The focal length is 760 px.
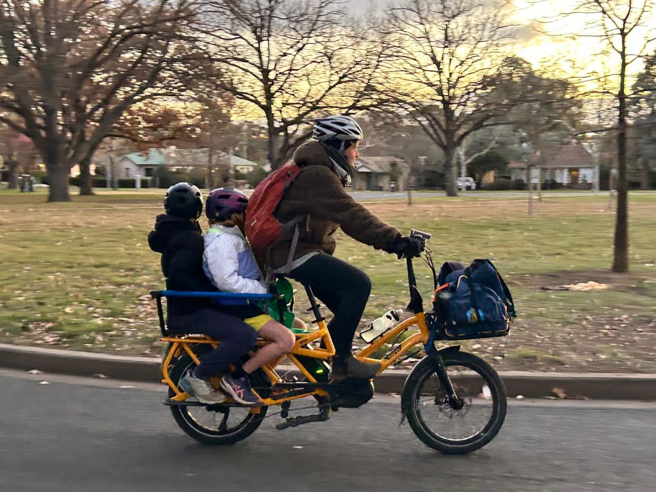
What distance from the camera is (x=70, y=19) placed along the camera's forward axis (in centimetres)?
1645

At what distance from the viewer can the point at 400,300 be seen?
354 inches

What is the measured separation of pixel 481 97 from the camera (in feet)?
73.9

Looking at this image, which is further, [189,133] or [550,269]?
[189,133]

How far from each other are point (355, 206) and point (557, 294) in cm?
594

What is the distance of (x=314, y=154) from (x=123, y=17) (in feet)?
60.0

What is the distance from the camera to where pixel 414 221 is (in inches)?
1007

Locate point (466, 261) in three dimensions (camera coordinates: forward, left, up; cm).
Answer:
(1366, -248, -28)

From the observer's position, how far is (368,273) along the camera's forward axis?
1143cm

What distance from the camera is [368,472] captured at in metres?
4.13

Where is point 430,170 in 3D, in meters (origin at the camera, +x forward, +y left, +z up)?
(72.94, -9.79, 7.23)

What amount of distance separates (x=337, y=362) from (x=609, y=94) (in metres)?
7.29

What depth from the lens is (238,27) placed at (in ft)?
57.2

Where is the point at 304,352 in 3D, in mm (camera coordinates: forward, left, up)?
(4508, 137, -631)

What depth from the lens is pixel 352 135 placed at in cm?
435

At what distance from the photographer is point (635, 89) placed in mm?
9984

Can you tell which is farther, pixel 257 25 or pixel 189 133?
pixel 189 133

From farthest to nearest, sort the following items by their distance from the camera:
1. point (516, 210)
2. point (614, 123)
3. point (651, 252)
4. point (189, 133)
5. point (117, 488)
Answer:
point (189, 133)
point (516, 210)
point (651, 252)
point (614, 123)
point (117, 488)

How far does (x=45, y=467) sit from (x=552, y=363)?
12.9ft

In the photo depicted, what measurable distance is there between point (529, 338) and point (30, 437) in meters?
4.36

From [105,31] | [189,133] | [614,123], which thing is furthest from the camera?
[189,133]

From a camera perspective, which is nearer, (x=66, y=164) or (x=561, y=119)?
(x=561, y=119)

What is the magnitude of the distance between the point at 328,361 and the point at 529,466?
1274 millimetres
